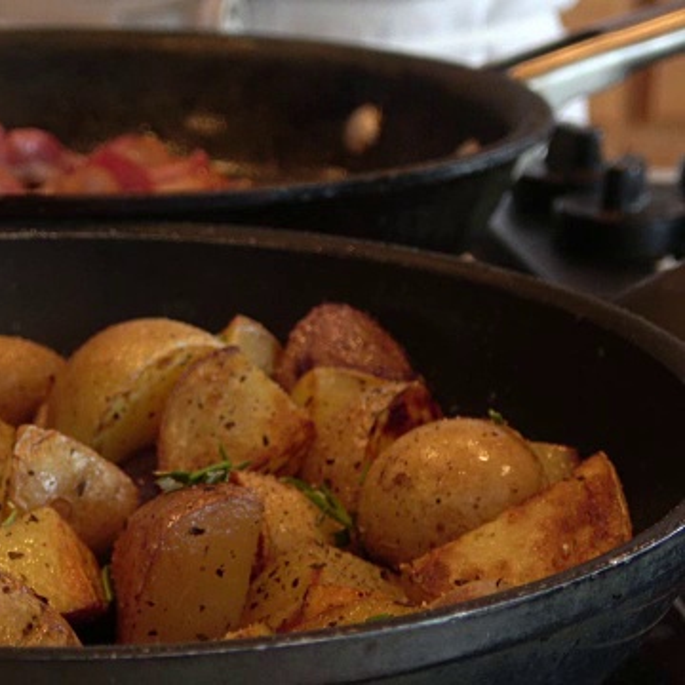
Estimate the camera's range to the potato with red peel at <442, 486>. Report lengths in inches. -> 21.9 in
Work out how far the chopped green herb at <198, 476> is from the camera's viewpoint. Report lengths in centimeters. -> 56.5 cm
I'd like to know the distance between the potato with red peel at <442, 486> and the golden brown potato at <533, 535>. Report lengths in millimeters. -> 30 mm
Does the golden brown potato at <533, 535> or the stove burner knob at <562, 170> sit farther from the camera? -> the stove burner knob
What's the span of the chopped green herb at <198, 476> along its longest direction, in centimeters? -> 2.1 cm
